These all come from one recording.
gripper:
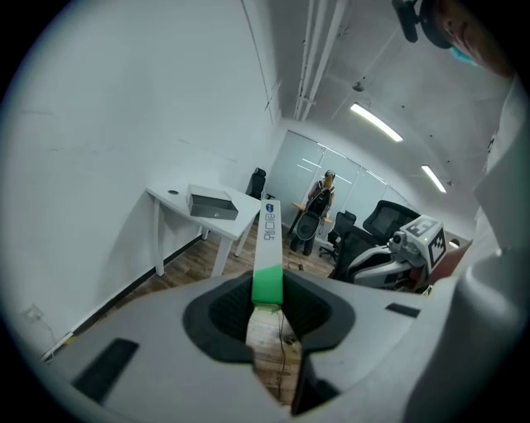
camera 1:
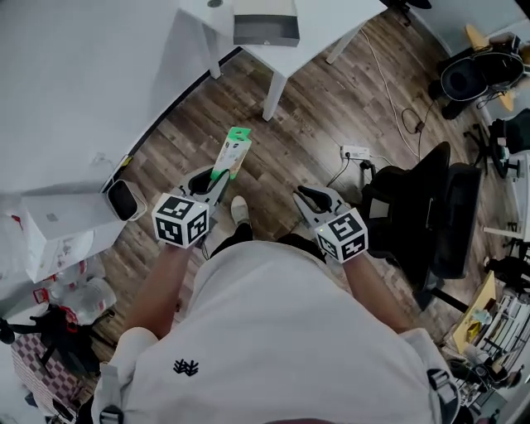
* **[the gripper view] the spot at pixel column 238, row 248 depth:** 1.34 metres.
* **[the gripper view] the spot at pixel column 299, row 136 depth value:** 2.61 metres.
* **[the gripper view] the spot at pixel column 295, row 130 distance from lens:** 2.58 metres.
